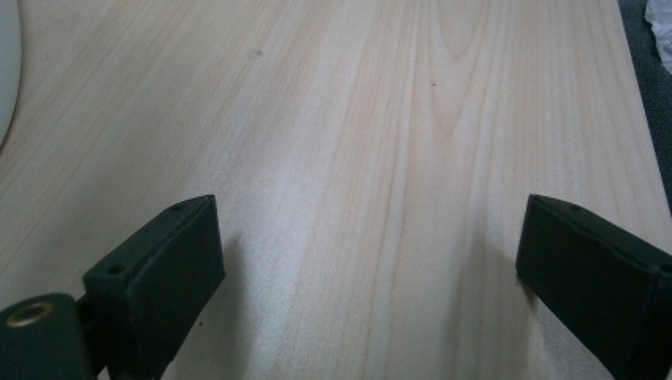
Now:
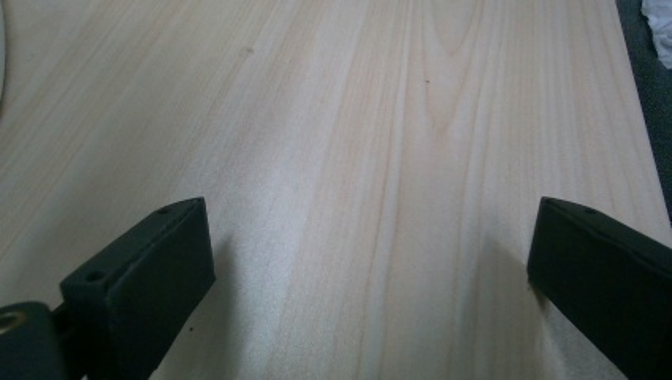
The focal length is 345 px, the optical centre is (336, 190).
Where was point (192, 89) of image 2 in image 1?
[203, 90]
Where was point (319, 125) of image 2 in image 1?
[327, 126]
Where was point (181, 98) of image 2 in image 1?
[192, 99]
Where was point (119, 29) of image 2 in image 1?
[131, 31]
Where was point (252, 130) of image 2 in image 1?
[261, 130]
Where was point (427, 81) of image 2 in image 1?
[433, 84]
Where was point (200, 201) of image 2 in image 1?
[211, 199]
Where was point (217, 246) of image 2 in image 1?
[227, 243]
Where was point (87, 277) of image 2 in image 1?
[107, 268]
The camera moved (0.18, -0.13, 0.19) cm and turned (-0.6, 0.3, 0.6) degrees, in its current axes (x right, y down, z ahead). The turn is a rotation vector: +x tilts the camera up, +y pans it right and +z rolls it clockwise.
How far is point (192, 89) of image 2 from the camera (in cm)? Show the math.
Same point in image 1: (203, 90)
Lens distortion: small
With the camera's turn undone = (203, 90) rotated by (0.6, -0.3, -0.6) degrees = (199, 87)
Disparity in x = 199 - 192 = 7 px, too small to triangulate
Depth ~ 12.9 cm
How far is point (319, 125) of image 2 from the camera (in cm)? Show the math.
Same point in image 1: (327, 126)
Lens distortion: small
With the camera's turn undone = (327, 126) rotated by (0.6, -0.3, -0.6) degrees = (324, 122)
Disparity in x = 324 - 319 = 5 px, too small to triangulate
Depth ~ 12.2 cm
